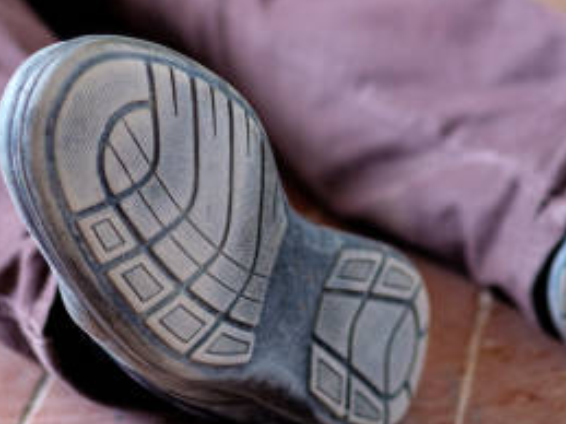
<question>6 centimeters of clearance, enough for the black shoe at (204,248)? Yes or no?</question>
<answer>no</answer>
